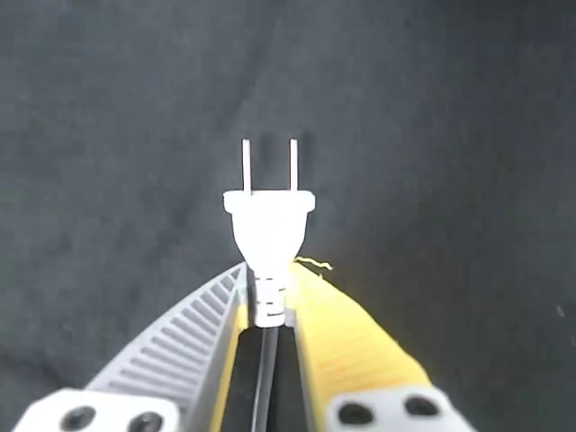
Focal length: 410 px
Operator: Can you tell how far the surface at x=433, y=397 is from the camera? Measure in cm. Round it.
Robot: It's 8cm away.
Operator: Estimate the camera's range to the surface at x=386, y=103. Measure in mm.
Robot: Depth: 148mm.
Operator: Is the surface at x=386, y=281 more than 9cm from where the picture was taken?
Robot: yes
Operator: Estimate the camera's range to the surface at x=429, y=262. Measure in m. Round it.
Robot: Roughly 0.15m from the viewpoint.
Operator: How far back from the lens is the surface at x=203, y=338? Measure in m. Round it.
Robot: It's roughly 0.10m from the lens.
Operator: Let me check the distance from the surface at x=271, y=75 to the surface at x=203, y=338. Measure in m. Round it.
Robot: 0.09m or so.
